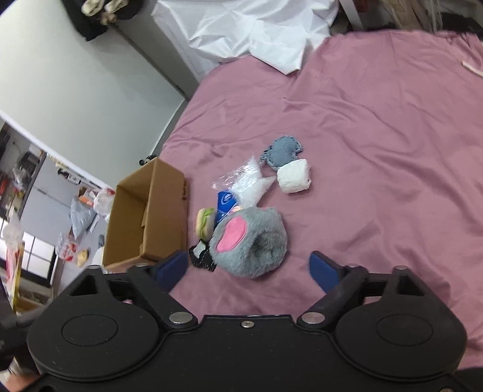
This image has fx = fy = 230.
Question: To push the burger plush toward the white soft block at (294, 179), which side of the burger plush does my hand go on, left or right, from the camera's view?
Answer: left

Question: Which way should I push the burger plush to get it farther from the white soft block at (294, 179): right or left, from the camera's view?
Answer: left

